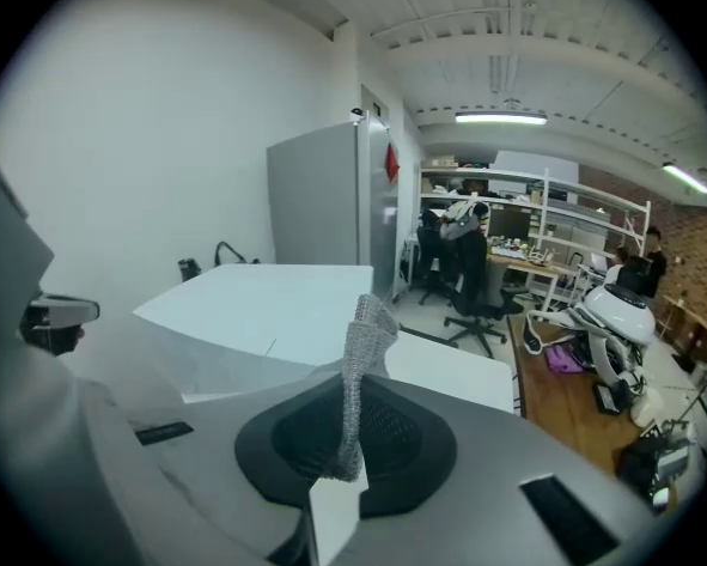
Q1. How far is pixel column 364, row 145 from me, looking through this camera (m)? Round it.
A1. 0.66 m.

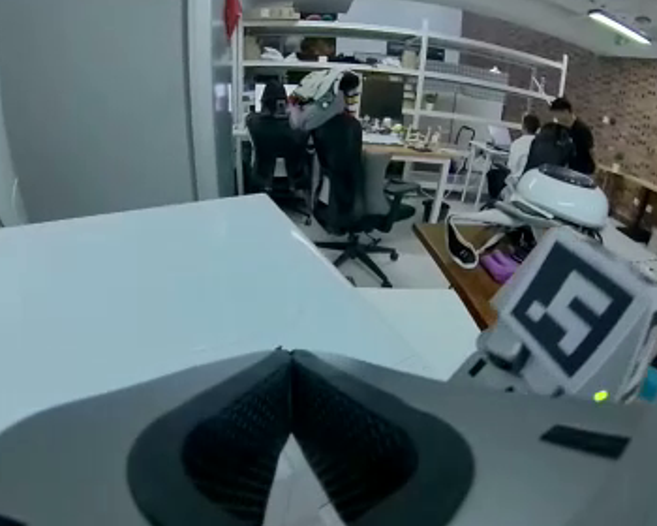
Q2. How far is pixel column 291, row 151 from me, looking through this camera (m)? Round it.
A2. 2.25 m.

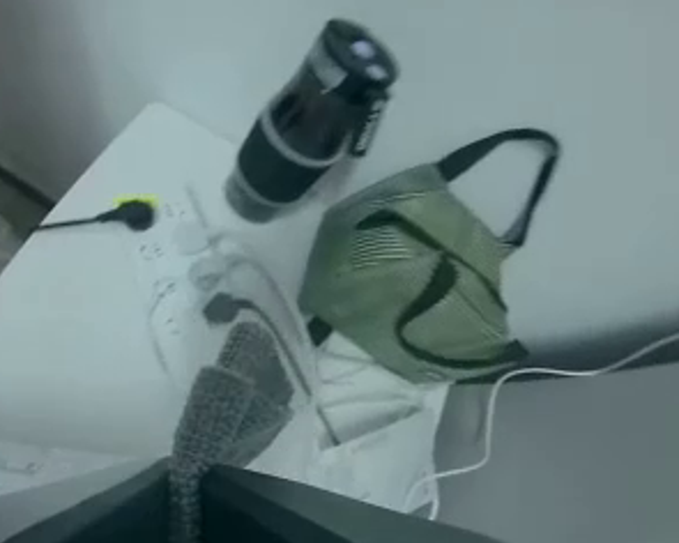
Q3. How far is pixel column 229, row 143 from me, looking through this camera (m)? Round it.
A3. 0.50 m.

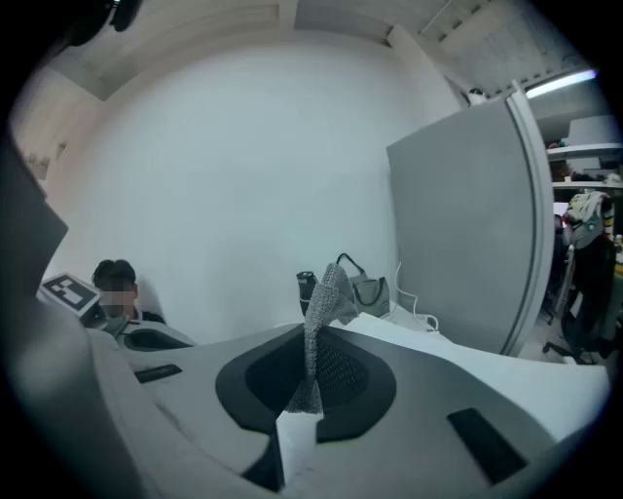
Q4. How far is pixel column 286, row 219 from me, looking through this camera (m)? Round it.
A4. 0.71 m.

